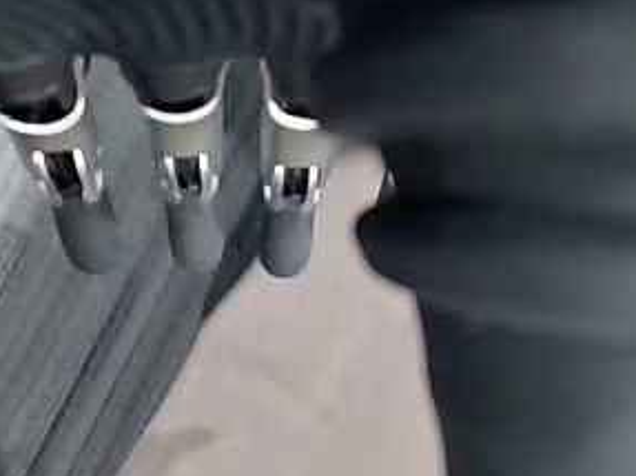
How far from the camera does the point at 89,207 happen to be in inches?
5.86

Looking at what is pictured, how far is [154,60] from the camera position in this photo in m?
0.080

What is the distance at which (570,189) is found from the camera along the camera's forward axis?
54 millimetres

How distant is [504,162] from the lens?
5.5cm

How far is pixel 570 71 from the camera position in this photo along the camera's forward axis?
0.051 m

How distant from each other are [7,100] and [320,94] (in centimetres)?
7.4

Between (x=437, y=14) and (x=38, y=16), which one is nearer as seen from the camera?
(x=437, y=14)

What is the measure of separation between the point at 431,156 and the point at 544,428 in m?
0.025

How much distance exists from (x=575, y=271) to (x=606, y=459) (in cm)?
1.7

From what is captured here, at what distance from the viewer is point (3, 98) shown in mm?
114

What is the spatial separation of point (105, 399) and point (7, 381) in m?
0.100

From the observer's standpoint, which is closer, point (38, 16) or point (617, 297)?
point (617, 297)

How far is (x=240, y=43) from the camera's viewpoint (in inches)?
2.98

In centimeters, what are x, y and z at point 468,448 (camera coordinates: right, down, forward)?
(1.5, 2.0, 6.5)

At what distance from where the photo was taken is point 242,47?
76mm

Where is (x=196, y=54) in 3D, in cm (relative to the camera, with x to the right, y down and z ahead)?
(-1.4, -2.0, 7.8)

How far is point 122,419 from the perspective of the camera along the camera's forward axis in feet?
2.171

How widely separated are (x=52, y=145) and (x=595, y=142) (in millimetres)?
106

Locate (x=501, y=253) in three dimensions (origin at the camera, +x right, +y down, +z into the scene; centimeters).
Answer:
(1.4, 0.2, 5.6)

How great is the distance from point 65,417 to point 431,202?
646 millimetres
